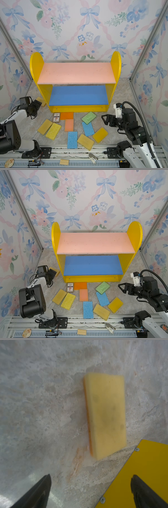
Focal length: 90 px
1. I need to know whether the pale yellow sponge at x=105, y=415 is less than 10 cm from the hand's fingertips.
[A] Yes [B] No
[A] Yes
